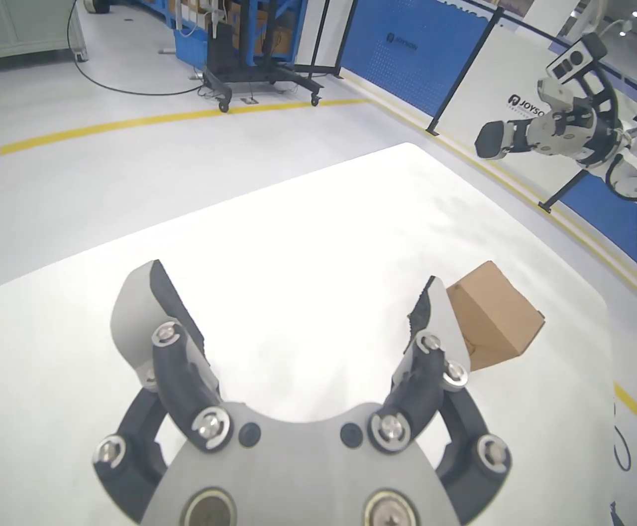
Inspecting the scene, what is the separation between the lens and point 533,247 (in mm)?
485

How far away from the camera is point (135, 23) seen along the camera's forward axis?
2.753 m

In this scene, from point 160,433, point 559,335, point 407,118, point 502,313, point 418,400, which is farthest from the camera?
point 407,118

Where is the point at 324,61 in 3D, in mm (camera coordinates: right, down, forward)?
(253, -2607, 2902)

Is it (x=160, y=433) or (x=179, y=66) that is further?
(x=179, y=66)

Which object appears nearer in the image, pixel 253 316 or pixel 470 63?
pixel 253 316

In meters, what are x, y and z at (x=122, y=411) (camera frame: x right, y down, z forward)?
(-0.124, 0.098, 0.153)

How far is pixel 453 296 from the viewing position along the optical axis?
0.751 ft

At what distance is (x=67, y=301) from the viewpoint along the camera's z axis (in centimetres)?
18.2

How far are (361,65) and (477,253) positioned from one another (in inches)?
140.55

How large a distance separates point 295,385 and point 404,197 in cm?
39.4

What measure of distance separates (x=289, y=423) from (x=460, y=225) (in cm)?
50.5

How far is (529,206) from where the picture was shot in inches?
88.87

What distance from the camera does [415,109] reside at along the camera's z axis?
106.42 inches

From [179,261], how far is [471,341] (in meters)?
0.300

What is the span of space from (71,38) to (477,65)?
3601 mm

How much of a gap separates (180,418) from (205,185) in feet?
4.417

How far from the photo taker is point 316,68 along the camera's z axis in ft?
9.410

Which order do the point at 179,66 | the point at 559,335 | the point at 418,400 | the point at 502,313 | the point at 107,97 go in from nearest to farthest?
the point at 418,400, the point at 502,313, the point at 559,335, the point at 107,97, the point at 179,66

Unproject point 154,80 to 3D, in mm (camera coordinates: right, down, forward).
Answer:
(-1227, -1531, 1837)

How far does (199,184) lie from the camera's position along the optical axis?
1.223m

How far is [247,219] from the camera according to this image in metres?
0.302

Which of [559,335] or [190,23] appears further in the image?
[190,23]
